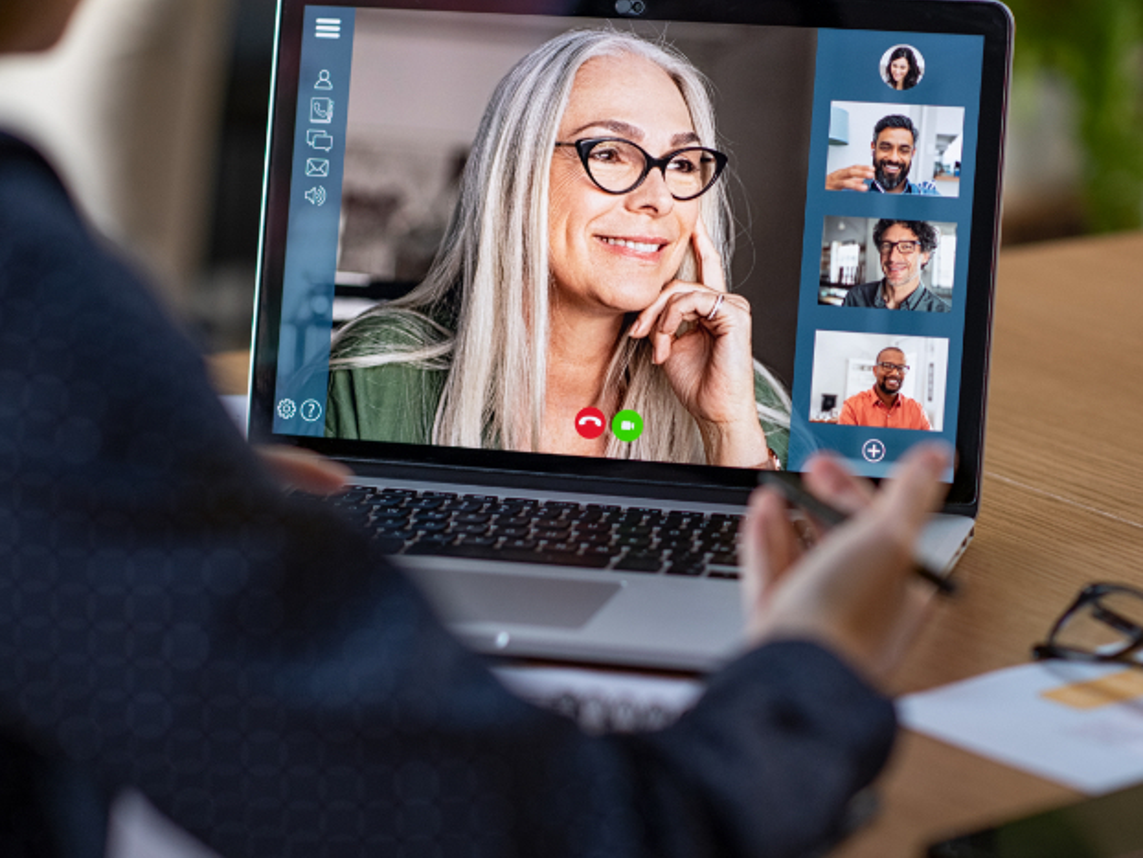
**the spot at (449,67) vs the pen, which is further away**
spot at (449,67)

**So how far away from us is the spot at (737,677) in this picture in centimeters?**
77.7

**Distance between the laptop seen at (618,282) and the laptop keyboard seen at (548,533) please
I need it in centimeters.**
14.6

